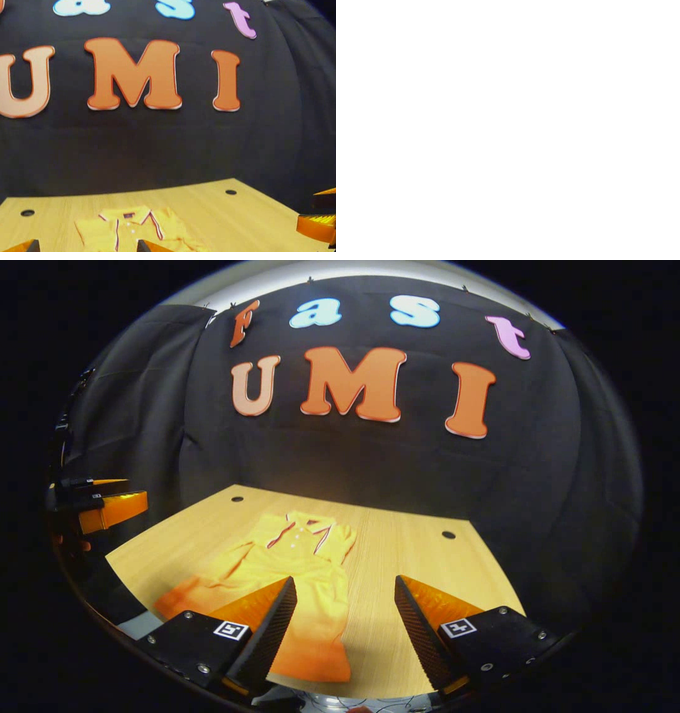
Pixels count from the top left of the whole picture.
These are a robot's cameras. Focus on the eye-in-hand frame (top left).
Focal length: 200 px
The distance between the lens and the spot at [128, 133] is 772 mm.
Straight-line distance, the wooden table at [248, 222] to the spot at [113, 63]: 803 mm.
Along the camera's viewing axis, the wooden table at [248, 222] is 566 mm out.
The camera sees the spot at [102, 109] at a depth of 723 mm.
Of the spot at [166, 184] and the spot at [66, 93], the more remote from the camera is the spot at [166, 184].
